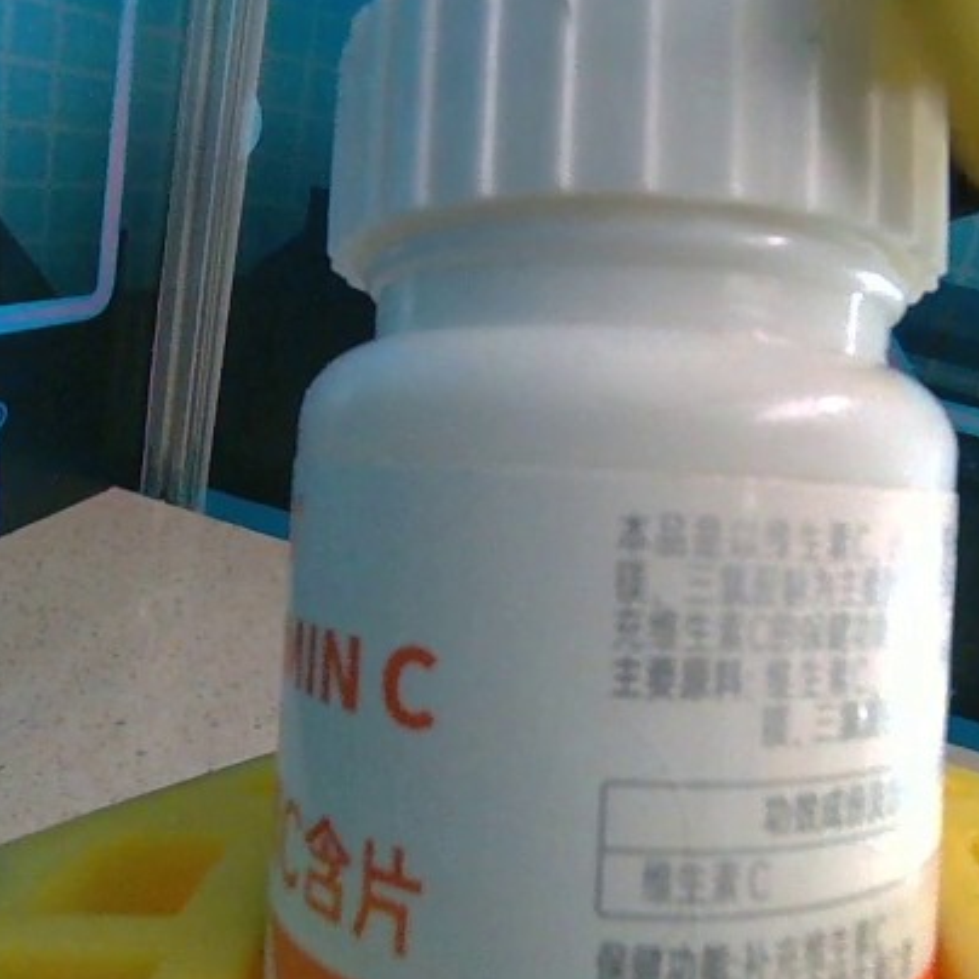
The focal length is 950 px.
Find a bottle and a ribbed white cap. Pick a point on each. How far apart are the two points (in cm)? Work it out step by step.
Bottle: pixel (619, 640), depth ≈ 4.7 cm
Ribbed white cap: pixel (696, 59), depth ≈ 4.8 cm
Difference across the image ≈ 3.0 cm
Depth difference = 4.8 − 4.7 = 0.1 cm
Straight-line distance = √(difference across the image² + depth difference²) = √(3.0² + 0.1²) = 3.0 cm
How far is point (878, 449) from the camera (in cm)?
5.1
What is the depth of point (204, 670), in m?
0.535
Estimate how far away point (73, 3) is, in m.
0.560
